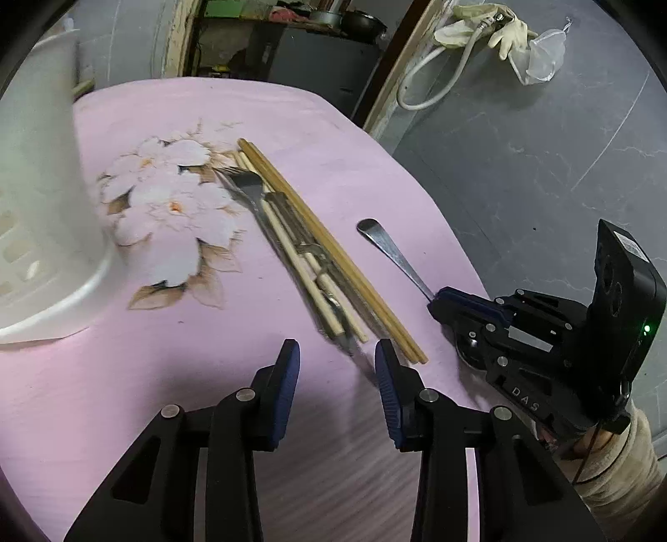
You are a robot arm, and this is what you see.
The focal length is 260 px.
distance camera to point [178, 271]: 122 mm.
extra camera distance point [353, 96] compared to point [403, 206]: 788 mm.
spatial distance point [173, 98] to point [178, 271]: 288 mm.
point [136, 139] distance from lens: 165 mm.
point [173, 98] z-depth: 221 mm.
depth margin point [451, 123] over point [520, 397]: 567 mm.
